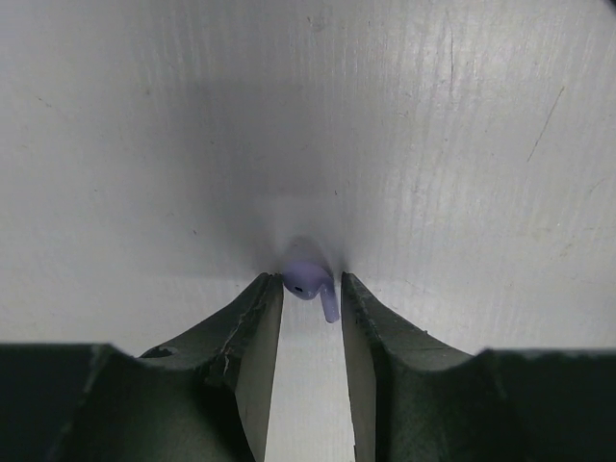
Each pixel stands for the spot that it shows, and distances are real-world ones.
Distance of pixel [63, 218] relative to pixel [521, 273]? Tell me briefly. About 17.9 cm, straight-line.
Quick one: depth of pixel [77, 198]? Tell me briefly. 13.8 cm.
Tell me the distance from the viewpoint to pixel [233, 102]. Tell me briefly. Close to 11.9 cm.
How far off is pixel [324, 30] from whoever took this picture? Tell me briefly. I'd say 10.8 cm.
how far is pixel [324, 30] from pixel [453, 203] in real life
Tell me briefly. Approximately 7.2 cm.
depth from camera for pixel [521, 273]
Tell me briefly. Roughly 14.8 cm from the viewpoint.
